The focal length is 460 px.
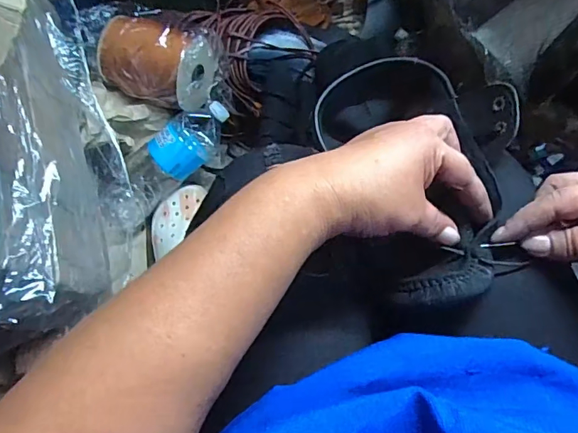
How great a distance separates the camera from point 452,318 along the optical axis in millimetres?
314

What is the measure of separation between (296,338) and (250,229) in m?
0.106

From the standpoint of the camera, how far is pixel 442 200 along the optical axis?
0.308 meters

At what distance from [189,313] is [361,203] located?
0.106 meters

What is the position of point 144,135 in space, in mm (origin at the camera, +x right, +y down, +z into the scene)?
(-222, -125, 714)

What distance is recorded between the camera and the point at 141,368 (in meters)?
0.192

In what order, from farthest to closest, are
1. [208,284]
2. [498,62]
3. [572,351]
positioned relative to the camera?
[498,62] → [572,351] → [208,284]

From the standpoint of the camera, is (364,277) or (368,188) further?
(364,277)

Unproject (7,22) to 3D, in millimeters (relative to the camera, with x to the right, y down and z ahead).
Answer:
(-187, -128, 311)

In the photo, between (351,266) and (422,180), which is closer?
(422,180)

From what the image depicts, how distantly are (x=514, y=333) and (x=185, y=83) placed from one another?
531 millimetres

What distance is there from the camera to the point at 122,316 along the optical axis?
0.669 feet

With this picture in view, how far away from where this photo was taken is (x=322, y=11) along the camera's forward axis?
0.793m

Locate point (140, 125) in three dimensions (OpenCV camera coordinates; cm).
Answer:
(-22.5, -13.7, 70.3)

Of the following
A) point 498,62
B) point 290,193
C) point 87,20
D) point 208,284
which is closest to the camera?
point 208,284

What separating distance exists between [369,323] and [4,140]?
1.088 ft

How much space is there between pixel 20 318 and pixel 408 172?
11.93 inches

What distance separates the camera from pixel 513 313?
11.92 inches

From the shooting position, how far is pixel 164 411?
0.193 metres

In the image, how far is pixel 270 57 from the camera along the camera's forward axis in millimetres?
772

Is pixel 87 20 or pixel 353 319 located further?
pixel 87 20

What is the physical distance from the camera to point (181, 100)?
67.5cm

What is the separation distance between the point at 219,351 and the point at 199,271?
0.126ft
